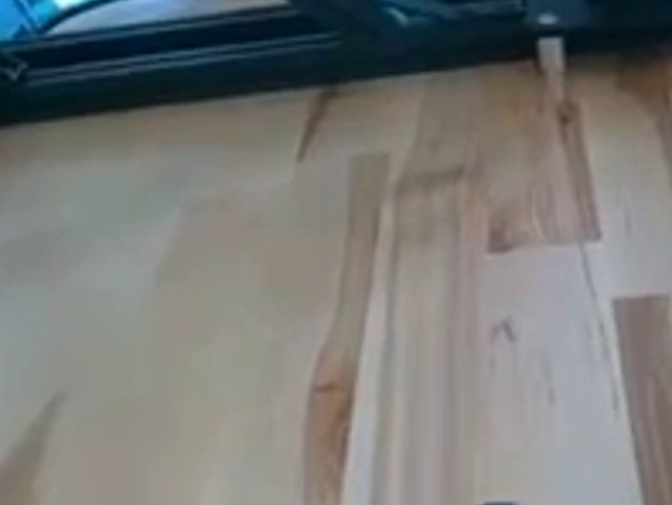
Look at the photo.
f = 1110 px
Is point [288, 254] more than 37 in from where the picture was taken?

no

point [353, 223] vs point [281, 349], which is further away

point [353, 223]

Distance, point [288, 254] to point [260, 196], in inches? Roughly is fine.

2 in

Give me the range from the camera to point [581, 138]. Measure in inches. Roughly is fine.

19 in

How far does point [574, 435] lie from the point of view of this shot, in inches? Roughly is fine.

13 in

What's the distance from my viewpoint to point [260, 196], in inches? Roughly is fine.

20 in

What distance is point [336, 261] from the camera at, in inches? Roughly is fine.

18 in

